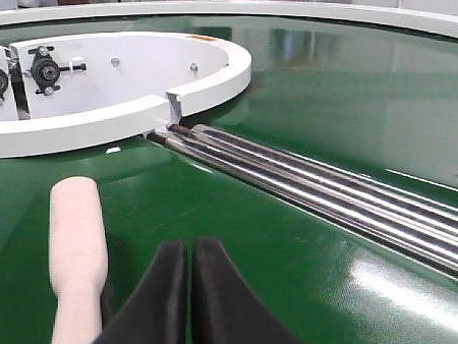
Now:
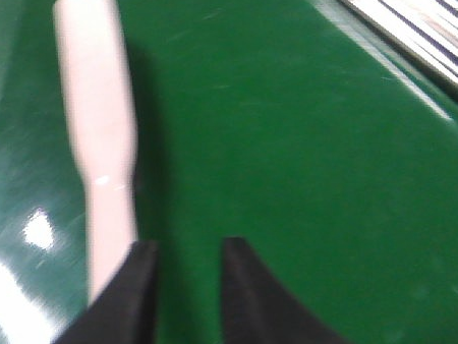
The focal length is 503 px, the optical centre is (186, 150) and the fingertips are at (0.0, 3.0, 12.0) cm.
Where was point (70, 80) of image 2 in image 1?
[51, 232]
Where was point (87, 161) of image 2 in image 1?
[59, 276]
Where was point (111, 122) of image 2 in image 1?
[86, 250]
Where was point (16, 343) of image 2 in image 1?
out of view
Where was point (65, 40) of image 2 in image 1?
[51, 210]
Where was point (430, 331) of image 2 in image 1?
out of view
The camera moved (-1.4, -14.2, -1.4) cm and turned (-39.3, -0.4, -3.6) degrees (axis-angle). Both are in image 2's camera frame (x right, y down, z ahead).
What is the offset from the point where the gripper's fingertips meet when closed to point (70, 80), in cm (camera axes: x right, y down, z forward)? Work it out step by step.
Same point in image 1: (51, 232)
Lens distortion: small
With the camera's turn undone = (51, 232) rotated by (39.3, 0.4, 3.6) degrees = (42, -151)
Disparity in y = -151 - 80 = -231 px
Pixels from centre = -151 - 150 = -301 px
Depth = (focal length * move down - pixels from centre * move ahead) / disparity = (503 * (-14.2) - (-301) * (-1.4)) / (-231) = (-7142.6 - 421.4) / (-231) = -7564 / (-231) = 32.7 cm
Right of the camera = (x - centre x) * depth / focal length = (70 - 186) * 32.7 / 503 = -7.5 cm
Down from the camera = (y - centre y) * depth / focal length = (80 - 150) * 32.7 / 503 = -4.6 cm
From the fingertips = (right, down, depth) - fingertips = (-7.5, -4.6, 32.7) - (0.0, 3.0, 12.0) = (-7.5, -7.6, 20.7) cm
Is that point where the fingertips would close? no
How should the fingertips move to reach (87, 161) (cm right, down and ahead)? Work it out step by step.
Same point in image 1: (59, 276)
Lens distortion: small
With the camera's turn undone = (59, 276) rotated by (39.3, 0.4, 3.6) degrees = (57, -96)
Disparity in y = -96 - 161 = -257 px
Pixels from centre = -96 - 150 = -246 px
Depth = (focal length * move down - pixels from centre * move ahead) / disparity = (503 * (-14.2) - (-246) * (-1.4)) / (-257) = (-7142.6 - 344.4) / (-257) = -7487 / (-257) = 29.1 cm
Right of the camera = (x - centre x) * depth / focal length = (87 - 186) * 29.1 / 503 = -5.7 cm
Down from the camera = (y - centre y) * depth / focal length = (161 - 150) * 29.1 / 503 = 0.6 cm
From the fingertips = (right, down, depth) - fingertips = (-5.7, 0.6, 29.1) - (0.0, 3.0, 12.0) = (-5.7, -2.4, 17.1) cm
Is that point where the fingertips would close? no
